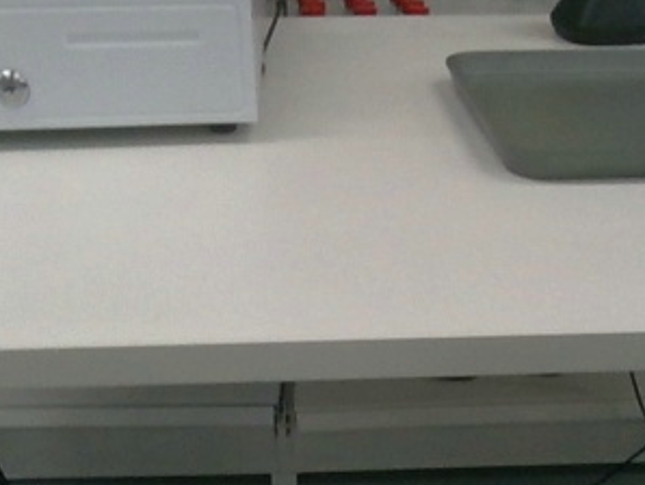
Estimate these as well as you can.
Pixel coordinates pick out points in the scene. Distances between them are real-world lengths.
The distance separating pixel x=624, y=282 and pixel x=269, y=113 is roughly 13 in.
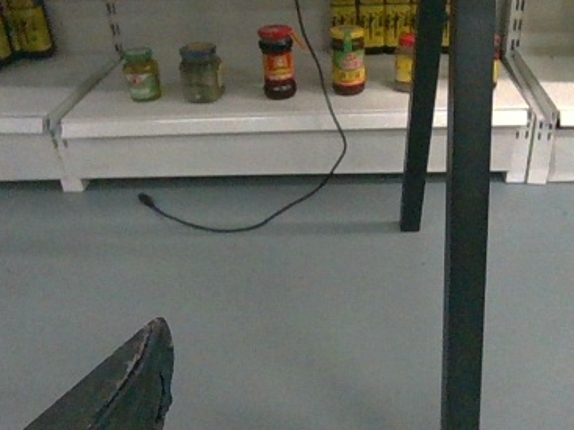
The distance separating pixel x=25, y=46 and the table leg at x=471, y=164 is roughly 51 in.
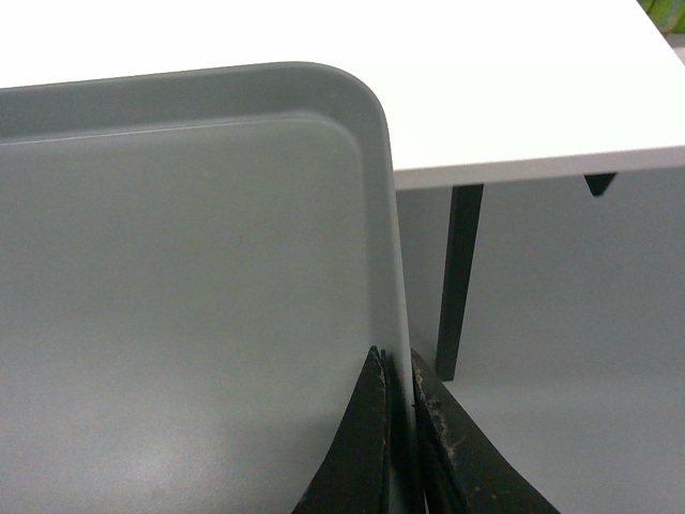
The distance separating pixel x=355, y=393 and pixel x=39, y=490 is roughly 3 in.
